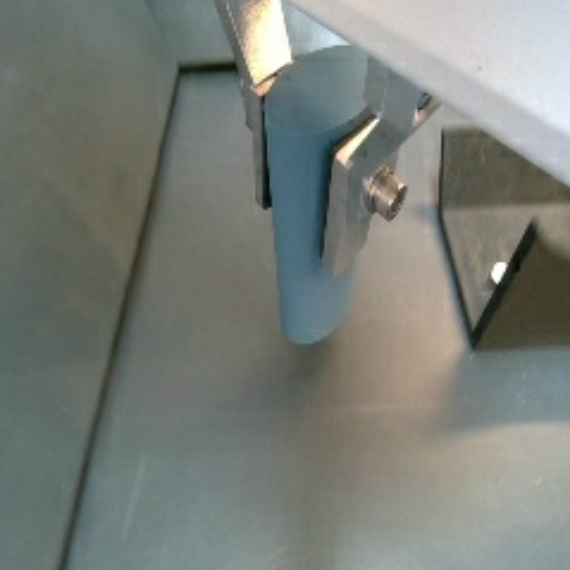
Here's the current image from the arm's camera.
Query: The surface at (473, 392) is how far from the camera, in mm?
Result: 199 mm
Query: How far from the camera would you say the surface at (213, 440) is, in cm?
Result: 19.4 cm
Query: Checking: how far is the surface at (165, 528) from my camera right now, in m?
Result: 0.176 m
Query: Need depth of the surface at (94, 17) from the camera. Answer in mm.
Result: 281 mm
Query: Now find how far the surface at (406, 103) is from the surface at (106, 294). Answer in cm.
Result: 19.1 cm
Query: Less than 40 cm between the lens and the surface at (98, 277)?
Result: yes
